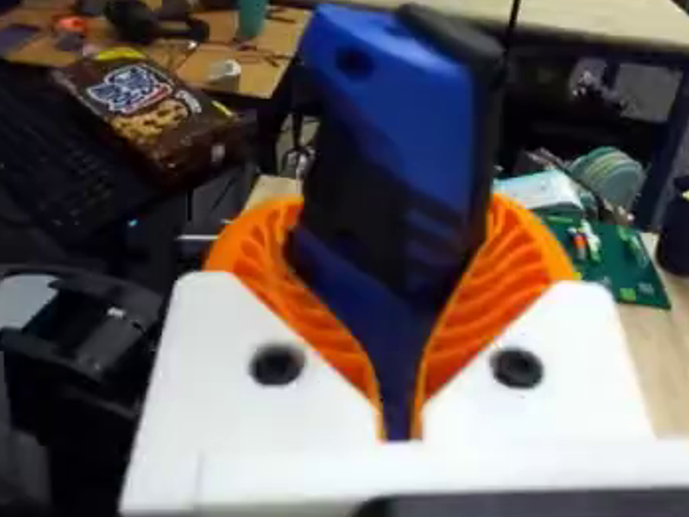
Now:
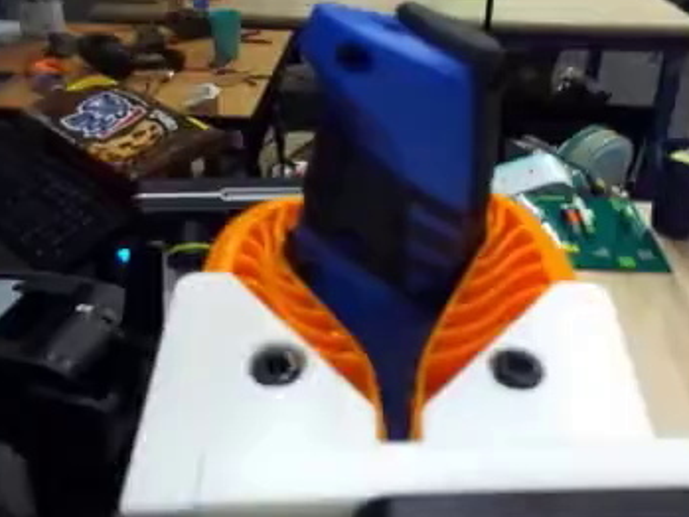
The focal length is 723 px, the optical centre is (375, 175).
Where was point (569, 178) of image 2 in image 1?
[578, 200]
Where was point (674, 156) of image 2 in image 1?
[686, 195]
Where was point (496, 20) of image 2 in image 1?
[520, 21]
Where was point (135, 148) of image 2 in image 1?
[158, 128]
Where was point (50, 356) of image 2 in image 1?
[81, 358]
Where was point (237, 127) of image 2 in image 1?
[257, 108]
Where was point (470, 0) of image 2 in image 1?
out of view
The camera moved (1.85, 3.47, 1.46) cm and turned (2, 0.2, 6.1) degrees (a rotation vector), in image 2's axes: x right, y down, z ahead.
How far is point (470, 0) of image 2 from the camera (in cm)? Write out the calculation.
In image 1: out of view, so can't triangulate
Estimated depth ~ 238.5 cm
